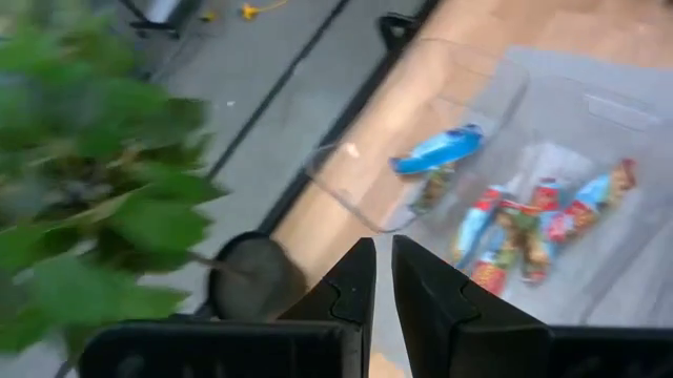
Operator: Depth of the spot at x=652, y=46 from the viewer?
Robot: 44.7 cm
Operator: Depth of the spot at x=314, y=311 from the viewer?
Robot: 6.1 cm
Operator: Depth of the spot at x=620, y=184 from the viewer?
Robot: 39.2 cm
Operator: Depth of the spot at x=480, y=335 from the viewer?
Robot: 5.0 cm
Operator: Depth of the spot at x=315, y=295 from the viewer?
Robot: 6.7 cm
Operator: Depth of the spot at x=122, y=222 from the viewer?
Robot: 16.0 cm
